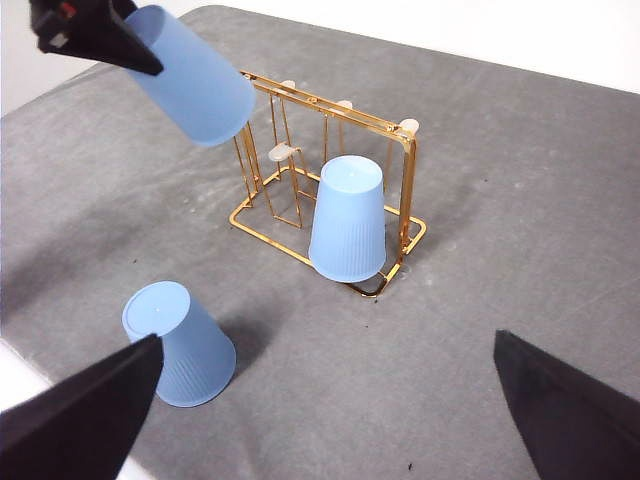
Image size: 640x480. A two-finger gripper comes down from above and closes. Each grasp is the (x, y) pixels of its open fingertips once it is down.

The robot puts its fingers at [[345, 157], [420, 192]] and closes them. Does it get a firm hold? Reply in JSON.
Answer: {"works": false, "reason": "slips"}

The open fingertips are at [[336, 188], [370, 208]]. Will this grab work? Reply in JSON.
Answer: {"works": false, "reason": "too_narrow"}

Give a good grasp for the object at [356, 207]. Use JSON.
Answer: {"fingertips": [[314, 189], [387, 215]]}

